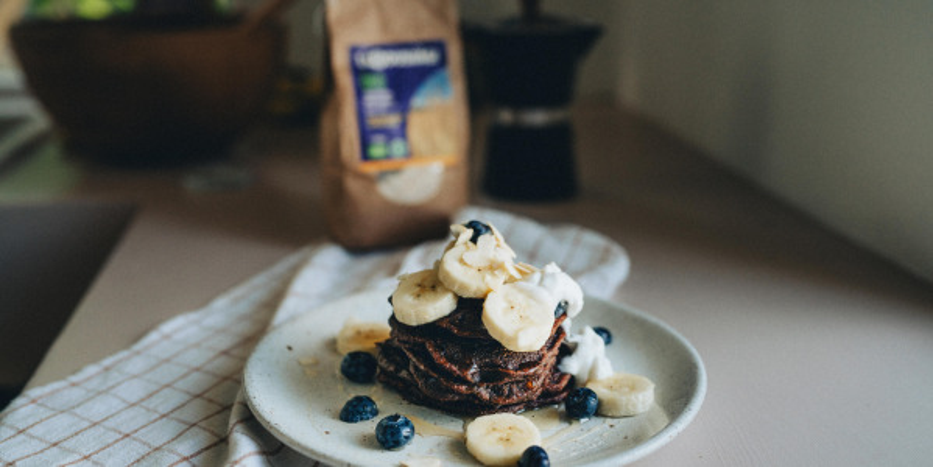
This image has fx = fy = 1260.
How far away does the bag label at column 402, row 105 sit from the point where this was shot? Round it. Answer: It's 88 centimeters away.
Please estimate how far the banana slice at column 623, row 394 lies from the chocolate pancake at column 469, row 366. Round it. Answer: About 8 centimeters.
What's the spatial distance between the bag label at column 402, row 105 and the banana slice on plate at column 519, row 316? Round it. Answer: Looks like 31 centimeters.
